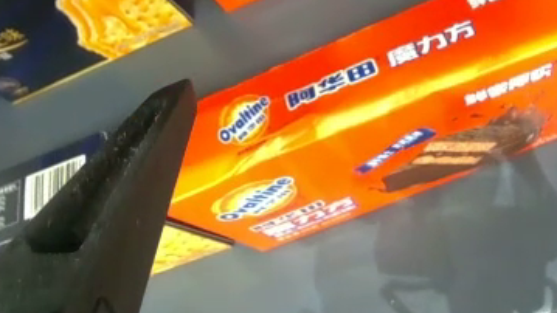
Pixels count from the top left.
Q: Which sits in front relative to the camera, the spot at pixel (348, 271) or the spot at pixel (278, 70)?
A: spot at pixel (278, 70)
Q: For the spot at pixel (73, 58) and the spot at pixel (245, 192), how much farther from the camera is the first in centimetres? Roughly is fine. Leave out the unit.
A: 17
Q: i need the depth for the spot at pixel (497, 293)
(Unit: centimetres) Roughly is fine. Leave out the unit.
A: 24
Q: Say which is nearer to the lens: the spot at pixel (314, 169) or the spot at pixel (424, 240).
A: spot at pixel (314, 169)
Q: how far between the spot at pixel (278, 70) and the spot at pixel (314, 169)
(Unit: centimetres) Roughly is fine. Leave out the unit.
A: 4
